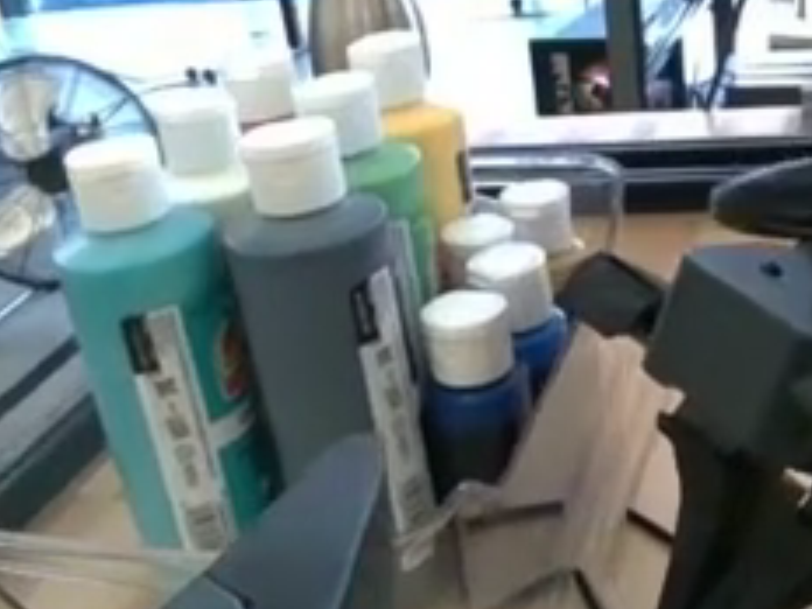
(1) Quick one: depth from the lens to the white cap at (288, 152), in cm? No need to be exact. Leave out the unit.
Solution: 31
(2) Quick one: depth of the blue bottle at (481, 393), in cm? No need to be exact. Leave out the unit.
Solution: 34
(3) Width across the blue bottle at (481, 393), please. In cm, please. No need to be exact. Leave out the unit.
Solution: 3
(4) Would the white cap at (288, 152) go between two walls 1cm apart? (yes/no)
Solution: no
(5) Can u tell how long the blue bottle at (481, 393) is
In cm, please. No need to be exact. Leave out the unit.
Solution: 6
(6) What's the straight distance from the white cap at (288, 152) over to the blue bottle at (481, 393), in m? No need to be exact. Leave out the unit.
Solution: 0.09
